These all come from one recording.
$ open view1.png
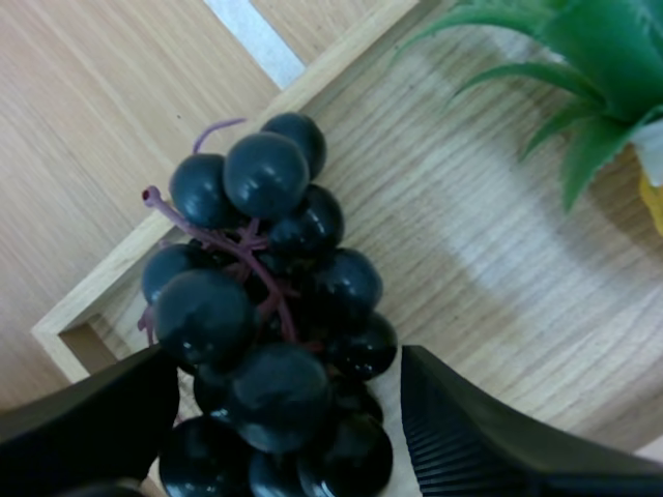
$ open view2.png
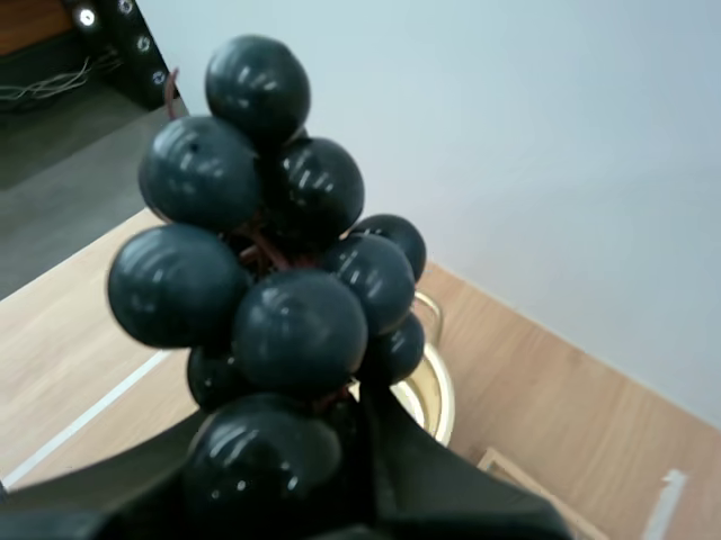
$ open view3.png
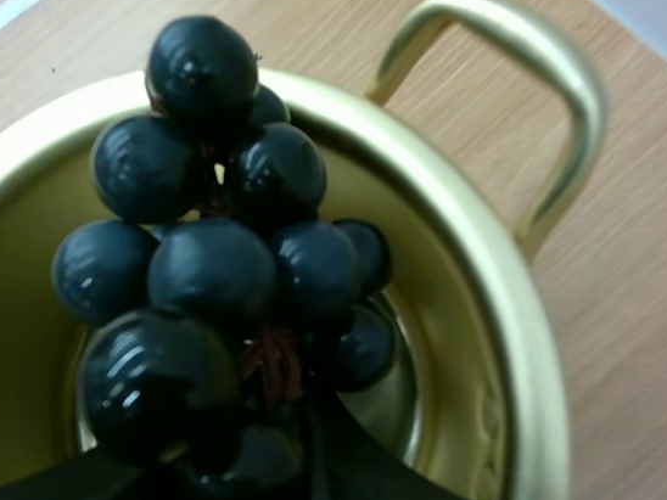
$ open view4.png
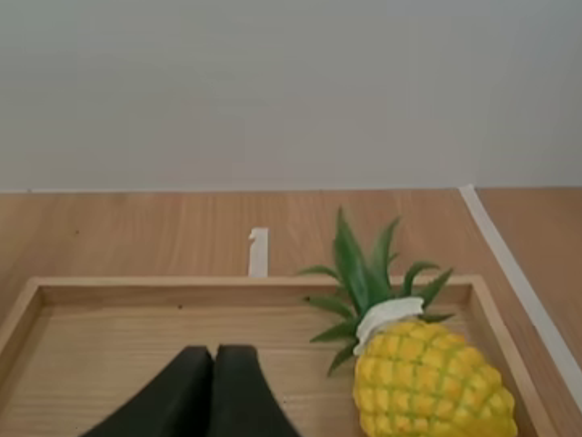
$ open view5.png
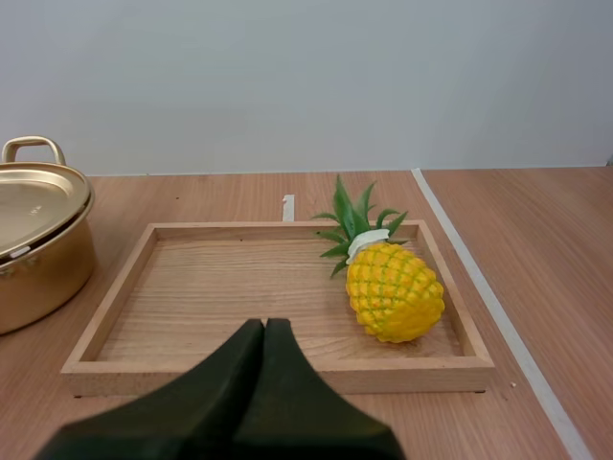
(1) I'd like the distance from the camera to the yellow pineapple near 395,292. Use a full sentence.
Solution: In this image, the depth of the yellow pineapple near 395,292 is roughly 22.6cm.
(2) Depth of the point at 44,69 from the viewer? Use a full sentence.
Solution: Seen from the camera, the point at 44,69 lies at a depth of 40.8cm.
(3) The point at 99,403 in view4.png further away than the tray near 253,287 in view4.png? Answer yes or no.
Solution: no
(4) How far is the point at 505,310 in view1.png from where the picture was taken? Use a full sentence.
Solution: The point at 505,310 in view1.png has a depth from the camera of 13.6cm.
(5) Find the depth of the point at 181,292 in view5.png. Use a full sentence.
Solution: The camera is separated from the point at 181,292 in view5.png by 29.8cm.
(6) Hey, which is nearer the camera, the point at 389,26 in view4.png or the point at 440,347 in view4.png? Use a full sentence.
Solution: Between the point at 389,26 in view4.png and the point at 440,347 in view4.png, the one more in the foreground is the point at 440,347 in view4.png.
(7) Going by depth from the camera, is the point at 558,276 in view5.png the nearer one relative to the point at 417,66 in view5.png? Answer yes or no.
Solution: yes
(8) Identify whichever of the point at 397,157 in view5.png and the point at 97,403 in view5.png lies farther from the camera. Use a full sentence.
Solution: Depth comparison of the point at 397,157 in view5.png and the point at 97,403 in view5.png: the farther is the point at 397,157 in view5.png.
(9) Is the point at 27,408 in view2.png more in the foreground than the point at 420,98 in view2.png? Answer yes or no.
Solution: no
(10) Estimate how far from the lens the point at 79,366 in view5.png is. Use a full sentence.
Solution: Relative to the camera, the point at 79,366 in view5.png sits at a depth of 22.5cm.
